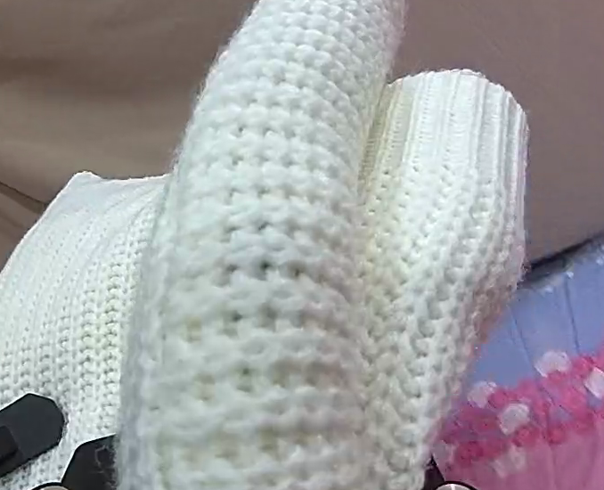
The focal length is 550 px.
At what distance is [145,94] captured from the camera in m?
0.641

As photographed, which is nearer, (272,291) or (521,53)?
(272,291)

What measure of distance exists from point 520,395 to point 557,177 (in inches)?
9.70

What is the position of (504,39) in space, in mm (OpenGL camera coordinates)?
(213, 210, -517)

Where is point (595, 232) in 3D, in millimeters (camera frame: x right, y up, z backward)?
(370, 18, -626)

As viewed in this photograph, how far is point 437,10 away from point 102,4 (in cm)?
36.8

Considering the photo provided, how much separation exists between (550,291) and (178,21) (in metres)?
0.553

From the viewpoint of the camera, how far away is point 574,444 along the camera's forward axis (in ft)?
1.595

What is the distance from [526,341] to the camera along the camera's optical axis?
0.634 metres

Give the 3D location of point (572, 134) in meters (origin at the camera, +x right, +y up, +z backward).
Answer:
(0.296, 0.120, -0.544)

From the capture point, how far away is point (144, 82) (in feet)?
2.058

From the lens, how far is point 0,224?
795mm

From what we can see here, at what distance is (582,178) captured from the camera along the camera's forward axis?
0.568 metres

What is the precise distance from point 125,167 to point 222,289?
0.654 metres

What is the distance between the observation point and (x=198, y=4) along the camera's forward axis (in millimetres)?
549

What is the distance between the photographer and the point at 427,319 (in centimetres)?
9.7

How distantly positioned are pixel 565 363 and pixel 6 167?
2.516ft

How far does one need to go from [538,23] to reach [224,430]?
563mm

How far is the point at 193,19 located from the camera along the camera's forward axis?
56.2 cm
